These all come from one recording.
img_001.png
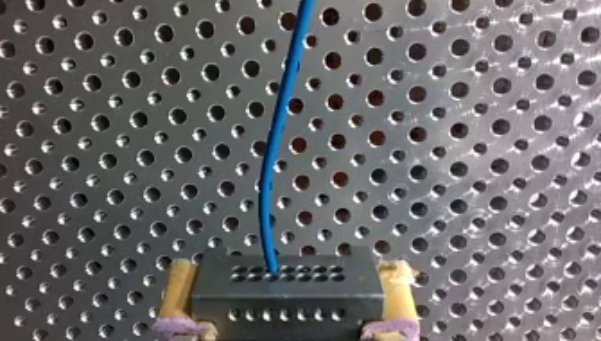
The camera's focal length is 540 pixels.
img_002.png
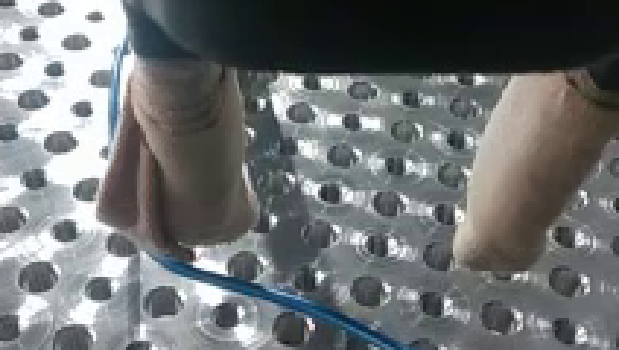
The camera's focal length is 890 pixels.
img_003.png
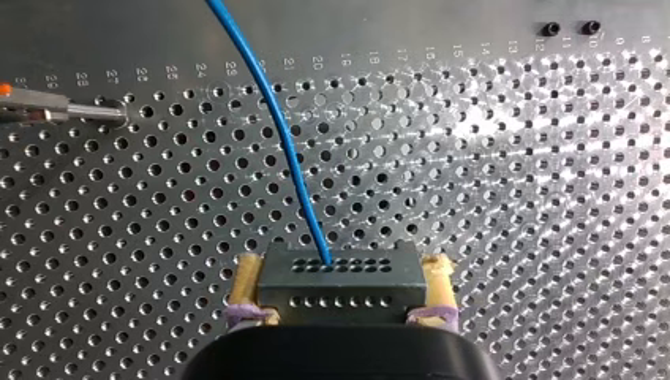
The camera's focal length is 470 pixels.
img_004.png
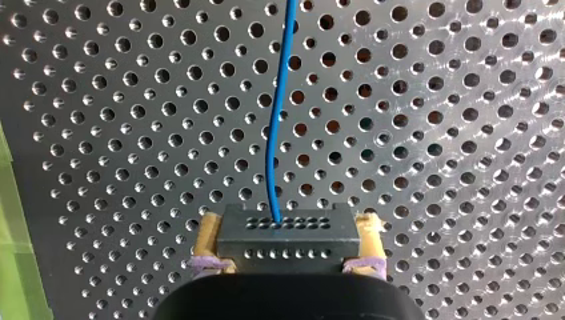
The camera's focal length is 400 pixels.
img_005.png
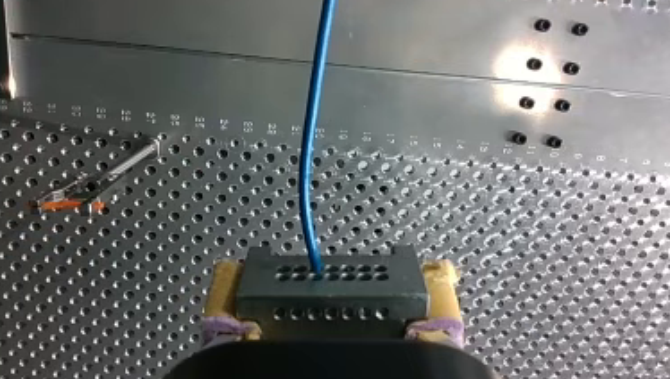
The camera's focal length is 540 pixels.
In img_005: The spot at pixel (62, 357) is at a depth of 51.2 centimeters.
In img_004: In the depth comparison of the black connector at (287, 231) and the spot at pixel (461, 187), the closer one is the black connector at (287, 231).
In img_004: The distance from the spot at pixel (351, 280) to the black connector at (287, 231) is 3.8 centimeters.
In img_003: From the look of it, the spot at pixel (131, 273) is 33.4 centimeters from the camera.
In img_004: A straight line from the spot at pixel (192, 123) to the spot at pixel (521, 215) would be 21.0 centimeters long.
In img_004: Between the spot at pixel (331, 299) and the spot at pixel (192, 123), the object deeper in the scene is the spot at pixel (192, 123).
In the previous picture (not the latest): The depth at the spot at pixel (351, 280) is 7.7 centimeters.
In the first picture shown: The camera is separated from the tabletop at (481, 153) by 26.8 centimeters.
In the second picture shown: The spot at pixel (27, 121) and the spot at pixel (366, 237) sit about 9.5 centimeters from each other.
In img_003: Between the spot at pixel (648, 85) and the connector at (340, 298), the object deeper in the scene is the spot at pixel (648, 85).
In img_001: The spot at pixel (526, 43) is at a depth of 25.4 centimeters.
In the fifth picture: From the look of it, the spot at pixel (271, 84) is 44.4 centimeters from the camera.
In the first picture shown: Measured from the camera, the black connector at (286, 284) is 10.5 centimeters away.
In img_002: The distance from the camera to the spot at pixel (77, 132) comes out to 23.0 centimeters.
